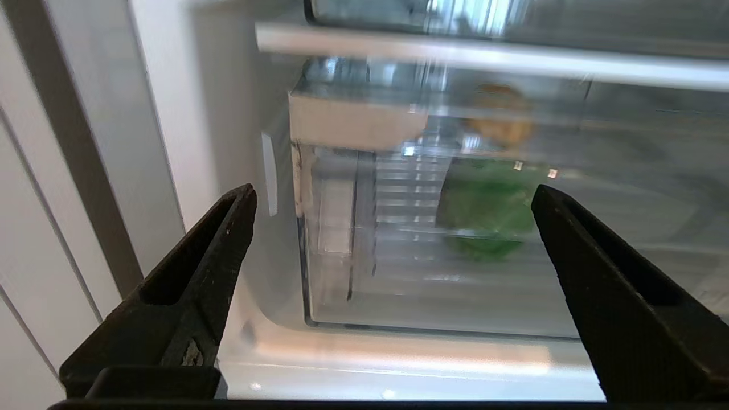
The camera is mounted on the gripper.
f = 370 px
(1) Which is nearest the camera out of the point at (31,332) and the point at (24,260)? Format: JSON
Solution: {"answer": "point at (24,260)"}
(2) Which of the point at (570,373) or the point at (217,173) is the shorter distance from the camera? Format: JSON
Solution: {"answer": "point at (217,173)"}
(3) What's the camera depth reading for the point at (356,369) (centimetres)? Format: JSON
Solution: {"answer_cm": 19.5}
(4) At what distance from the camera does the point at (323,308) appear (centimetres)? Format: JSON
Solution: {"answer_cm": 21.9}
(5) Could you tell me how far apart the point at (24,260) and the point at (350,334) really are (centimetres)? Format: JSON
Solution: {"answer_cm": 18.0}
(6) Depth reading at the point at (350,334) (centimetres)? Format: JSON
Solution: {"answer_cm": 20.5}
(7) I want to know how far the point at (217,173) is from the point at (356,369). I need it in centimetres. Format: JSON
Solution: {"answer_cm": 12.3}
